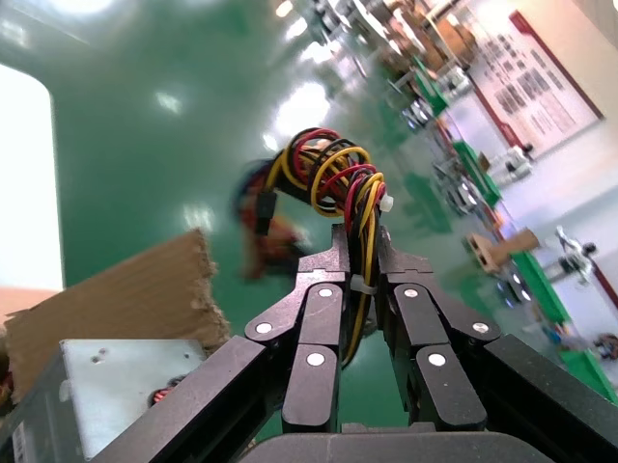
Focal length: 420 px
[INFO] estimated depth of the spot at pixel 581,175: 24 feet.
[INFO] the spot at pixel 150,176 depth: 7 feet.
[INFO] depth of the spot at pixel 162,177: 7 feet.
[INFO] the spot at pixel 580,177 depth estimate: 24 feet.
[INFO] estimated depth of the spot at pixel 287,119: 12 feet.
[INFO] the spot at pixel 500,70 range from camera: 26 feet.
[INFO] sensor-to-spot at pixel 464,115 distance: 27 feet.
